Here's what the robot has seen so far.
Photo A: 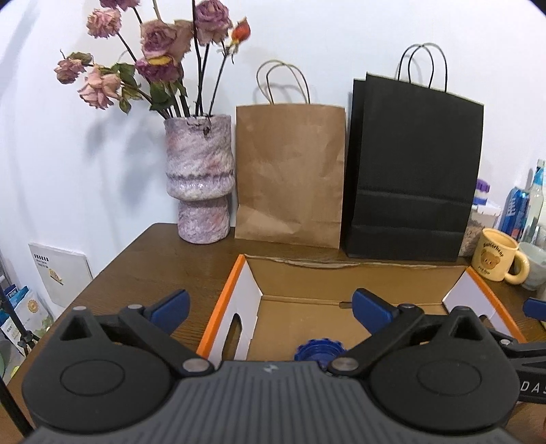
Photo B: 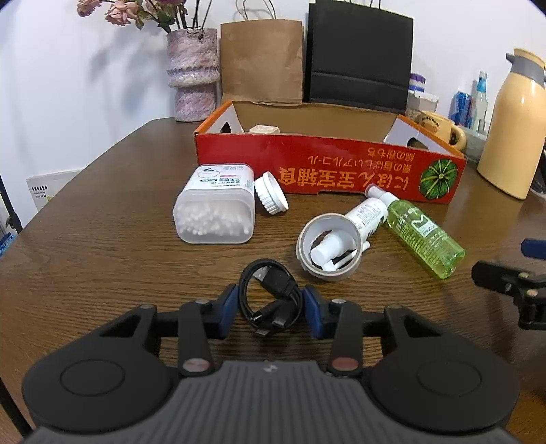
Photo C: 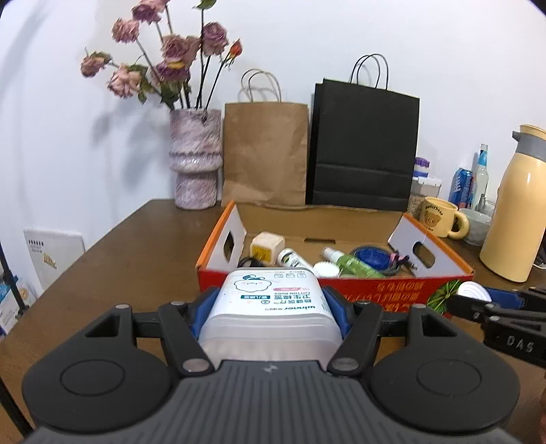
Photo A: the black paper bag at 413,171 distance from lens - 0.385 meters.
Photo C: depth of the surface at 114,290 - 0.292 meters.
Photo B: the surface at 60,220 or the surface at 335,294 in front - The surface at 335,294.
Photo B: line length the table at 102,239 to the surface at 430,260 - 0.306 meters.
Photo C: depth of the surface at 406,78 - 0.563 meters.
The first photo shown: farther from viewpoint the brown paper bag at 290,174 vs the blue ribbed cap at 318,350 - The brown paper bag.
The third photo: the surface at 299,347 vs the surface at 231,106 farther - The surface at 231,106.
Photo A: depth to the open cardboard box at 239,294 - 0.274 meters.
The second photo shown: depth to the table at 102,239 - 0.215 meters.
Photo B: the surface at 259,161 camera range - 0.259 meters.
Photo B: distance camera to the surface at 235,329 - 0.148 meters.
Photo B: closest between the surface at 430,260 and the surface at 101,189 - The surface at 430,260.
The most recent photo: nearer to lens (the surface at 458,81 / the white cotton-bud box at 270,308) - The white cotton-bud box at 270,308.
